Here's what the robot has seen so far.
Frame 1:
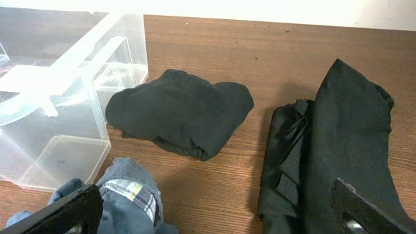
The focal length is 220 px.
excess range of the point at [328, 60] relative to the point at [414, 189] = 18.9 cm
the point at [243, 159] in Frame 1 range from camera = 27.2 cm
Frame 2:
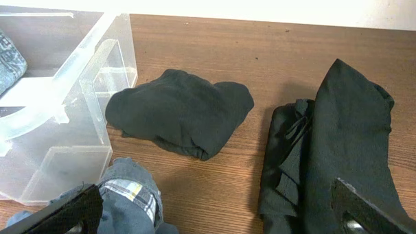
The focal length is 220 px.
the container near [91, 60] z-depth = 19.2 cm
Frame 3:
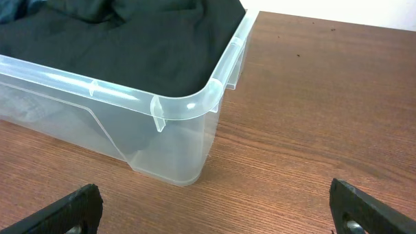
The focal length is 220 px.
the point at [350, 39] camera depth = 46.8 cm
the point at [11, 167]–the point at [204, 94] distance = 25.0 cm
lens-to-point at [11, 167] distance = 24.5 cm
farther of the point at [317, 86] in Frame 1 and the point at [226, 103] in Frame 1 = The point at [317, 86] in Frame 1
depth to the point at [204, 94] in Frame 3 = 14.2 cm
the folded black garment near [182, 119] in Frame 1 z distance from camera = 26.4 cm
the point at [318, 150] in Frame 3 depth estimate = 27.1 cm
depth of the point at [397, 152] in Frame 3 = 27.1 cm
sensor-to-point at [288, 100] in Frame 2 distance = 34.9 cm
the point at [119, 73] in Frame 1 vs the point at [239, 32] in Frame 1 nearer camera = The point at [119, 73] in Frame 1
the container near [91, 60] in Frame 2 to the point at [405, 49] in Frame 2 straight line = 60.4 cm
